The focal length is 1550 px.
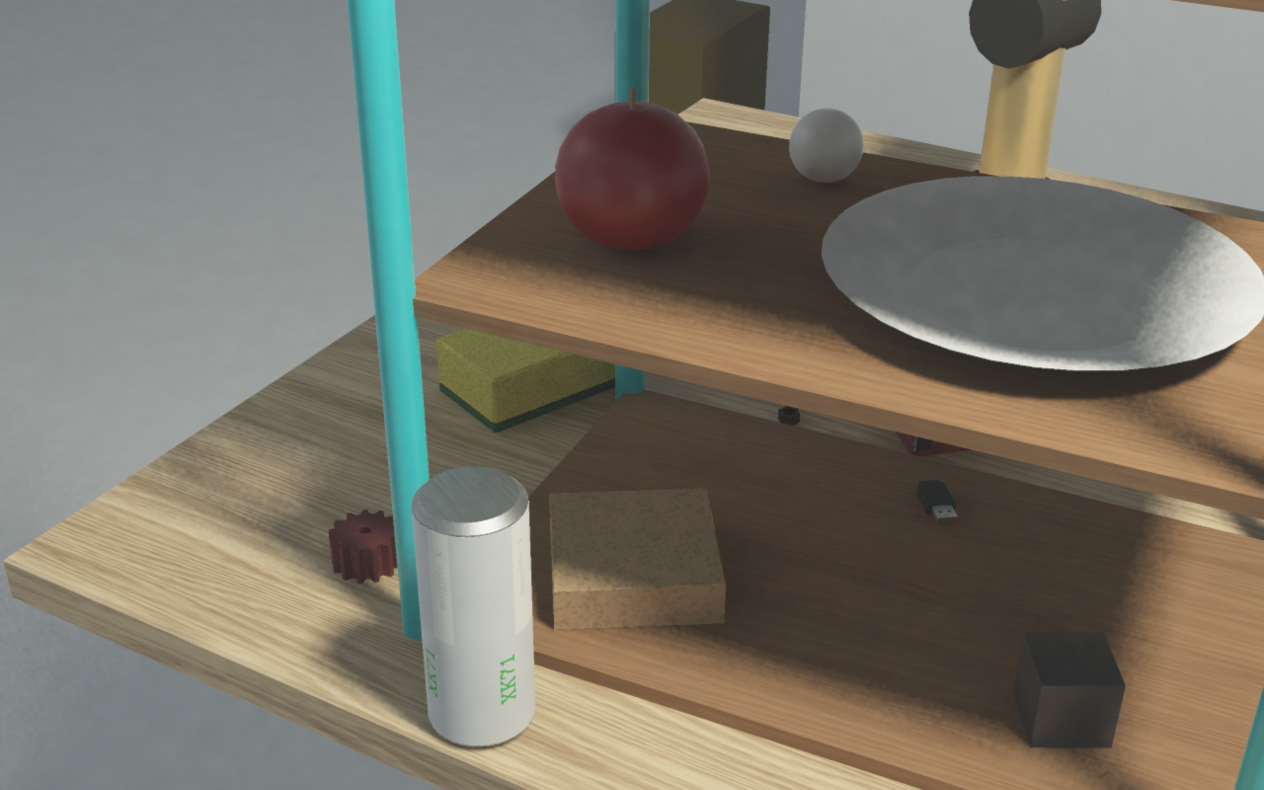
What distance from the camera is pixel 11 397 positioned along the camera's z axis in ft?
8.985

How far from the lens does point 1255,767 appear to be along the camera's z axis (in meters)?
0.636

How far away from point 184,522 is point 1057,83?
0.726 metres

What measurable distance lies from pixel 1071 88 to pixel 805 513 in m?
1.399

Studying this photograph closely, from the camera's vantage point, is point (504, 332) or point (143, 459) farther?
point (143, 459)

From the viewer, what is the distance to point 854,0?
2.219m

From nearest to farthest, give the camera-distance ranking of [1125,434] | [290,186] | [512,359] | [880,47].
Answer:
1. [1125,434]
2. [512,359]
3. [880,47]
4. [290,186]

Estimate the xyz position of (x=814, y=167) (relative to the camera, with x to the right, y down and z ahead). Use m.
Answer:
(0.097, -0.121, 0.823)

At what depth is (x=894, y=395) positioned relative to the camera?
651 mm

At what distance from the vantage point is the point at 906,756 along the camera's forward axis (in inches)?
29.03

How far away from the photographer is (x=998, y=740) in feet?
2.453

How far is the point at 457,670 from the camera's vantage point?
2.376 ft

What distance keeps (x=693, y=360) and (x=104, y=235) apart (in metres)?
2.895

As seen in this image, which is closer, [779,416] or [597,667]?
[597,667]

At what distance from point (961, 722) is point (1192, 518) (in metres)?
0.252

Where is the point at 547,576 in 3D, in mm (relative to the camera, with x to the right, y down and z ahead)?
(-47, 100, 855)

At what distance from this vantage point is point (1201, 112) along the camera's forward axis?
2.047m

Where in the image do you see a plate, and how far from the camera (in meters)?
(1044, 273), 0.742 meters

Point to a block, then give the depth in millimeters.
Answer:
[1067, 689], 724 millimeters
